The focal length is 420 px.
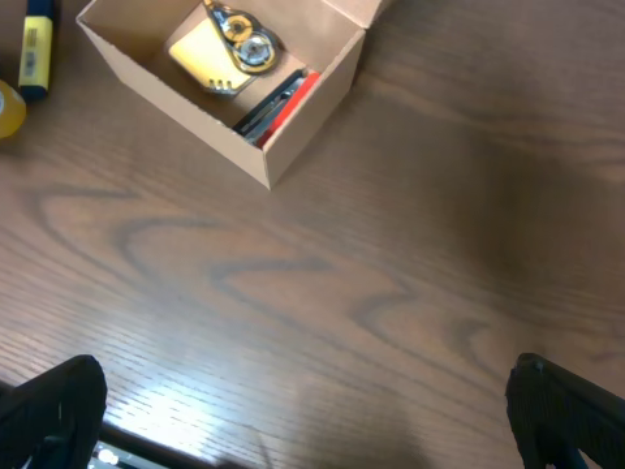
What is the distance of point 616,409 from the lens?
0.227 ft

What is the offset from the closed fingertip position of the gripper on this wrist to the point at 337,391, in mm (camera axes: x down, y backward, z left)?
(107, -287, -26)

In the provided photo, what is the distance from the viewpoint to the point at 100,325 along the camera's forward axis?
1.244 ft

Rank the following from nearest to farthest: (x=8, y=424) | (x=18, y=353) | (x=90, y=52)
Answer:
1. (x=8, y=424)
2. (x=18, y=353)
3. (x=90, y=52)

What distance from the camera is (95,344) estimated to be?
37.6 cm

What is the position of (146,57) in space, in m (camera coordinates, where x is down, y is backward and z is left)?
(-0.180, -0.422, 0.169)

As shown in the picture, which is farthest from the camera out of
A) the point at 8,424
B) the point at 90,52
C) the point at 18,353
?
the point at 90,52

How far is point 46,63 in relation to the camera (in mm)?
408

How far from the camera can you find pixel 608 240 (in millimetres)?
421

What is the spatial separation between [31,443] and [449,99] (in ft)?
1.47

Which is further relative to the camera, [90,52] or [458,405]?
[90,52]

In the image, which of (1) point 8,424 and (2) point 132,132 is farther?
(2) point 132,132

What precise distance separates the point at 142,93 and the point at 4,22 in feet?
0.58

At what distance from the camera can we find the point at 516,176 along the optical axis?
0.43m

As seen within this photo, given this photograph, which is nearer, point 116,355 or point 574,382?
point 574,382

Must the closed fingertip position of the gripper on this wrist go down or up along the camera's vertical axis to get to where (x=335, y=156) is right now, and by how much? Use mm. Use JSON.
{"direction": "up", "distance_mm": 111}

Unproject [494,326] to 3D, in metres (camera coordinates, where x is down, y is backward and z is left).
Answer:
(0.086, -0.400, -0.170)

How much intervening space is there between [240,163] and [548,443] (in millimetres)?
347

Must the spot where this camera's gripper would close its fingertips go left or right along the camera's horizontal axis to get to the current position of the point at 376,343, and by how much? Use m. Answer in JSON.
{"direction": "right", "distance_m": 0.062}

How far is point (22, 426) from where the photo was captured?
69 millimetres

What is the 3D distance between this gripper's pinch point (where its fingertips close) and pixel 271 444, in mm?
316

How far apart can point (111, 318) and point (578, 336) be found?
0.44m

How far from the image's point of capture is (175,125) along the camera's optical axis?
41.6 cm

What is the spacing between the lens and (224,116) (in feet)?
1.36

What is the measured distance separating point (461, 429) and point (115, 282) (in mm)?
343

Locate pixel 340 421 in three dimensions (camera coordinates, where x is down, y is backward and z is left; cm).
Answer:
(16.7, -37.7, -2.5)

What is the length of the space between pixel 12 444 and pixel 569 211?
47.2cm
